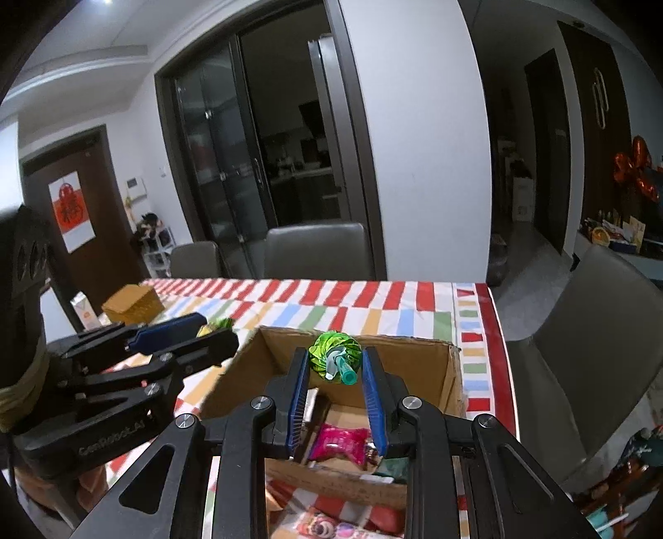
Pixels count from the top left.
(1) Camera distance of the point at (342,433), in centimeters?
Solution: Depth: 28.2 centimeters.
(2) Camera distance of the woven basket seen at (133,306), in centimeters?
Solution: Depth: 60.1 centimeters.
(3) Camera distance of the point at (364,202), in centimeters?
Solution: Depth: 132.0 centimeters.
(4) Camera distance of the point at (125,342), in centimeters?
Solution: Depth: 12.3 centimeters.
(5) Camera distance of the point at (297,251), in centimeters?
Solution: Depth: 80.9 centimeters.
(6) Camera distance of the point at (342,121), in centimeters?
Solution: Depth: 121.7 centimeters.
